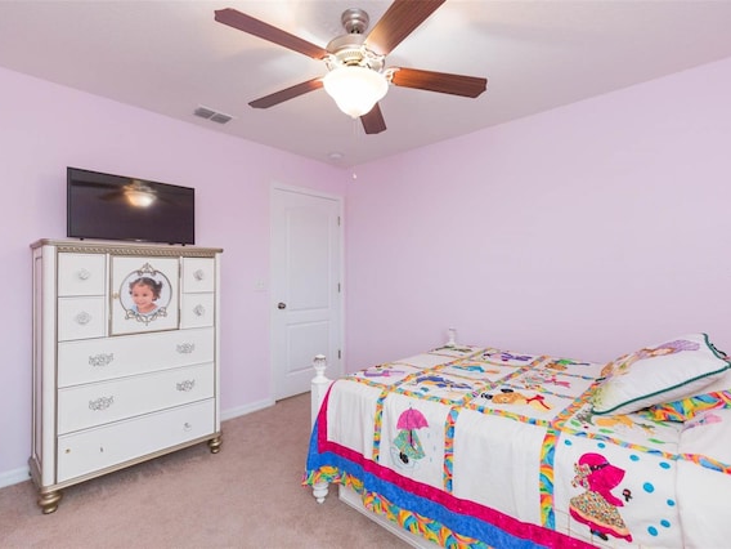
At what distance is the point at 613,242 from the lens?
104 inches

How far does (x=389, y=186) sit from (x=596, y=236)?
1.99 meters

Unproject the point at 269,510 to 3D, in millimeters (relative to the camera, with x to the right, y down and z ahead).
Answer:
(-518, 1277, 2068)

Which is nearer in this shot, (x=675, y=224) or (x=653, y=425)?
(x=653, y=425)

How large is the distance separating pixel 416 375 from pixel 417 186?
2.13 m

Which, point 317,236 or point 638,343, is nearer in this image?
point 638,343

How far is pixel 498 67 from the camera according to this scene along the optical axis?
229cm

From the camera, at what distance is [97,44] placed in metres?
2.08

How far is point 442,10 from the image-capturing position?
5.89 ft

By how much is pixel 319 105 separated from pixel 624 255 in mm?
2377

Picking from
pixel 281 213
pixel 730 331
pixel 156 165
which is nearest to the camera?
pixel 730 331

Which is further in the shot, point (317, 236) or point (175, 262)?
point (317, 236)

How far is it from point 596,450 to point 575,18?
195 cm

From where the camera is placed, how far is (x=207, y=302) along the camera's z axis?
2.71 metres

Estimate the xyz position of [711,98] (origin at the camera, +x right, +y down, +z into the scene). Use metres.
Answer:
(2.08, -1.06, 2.29)

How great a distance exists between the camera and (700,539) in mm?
1058

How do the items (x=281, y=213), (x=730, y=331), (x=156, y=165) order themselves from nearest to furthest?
1. (x=730, y=331)
2. (x=156, y=165)
3. (x=281, y=213)

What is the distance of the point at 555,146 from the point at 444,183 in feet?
3.16

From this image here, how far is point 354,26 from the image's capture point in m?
1.81

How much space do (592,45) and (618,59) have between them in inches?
10.6

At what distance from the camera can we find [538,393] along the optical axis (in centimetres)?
181

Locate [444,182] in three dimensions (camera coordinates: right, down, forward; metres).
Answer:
(0.73, -0.85, 3.53)

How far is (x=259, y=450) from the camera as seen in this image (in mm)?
2782
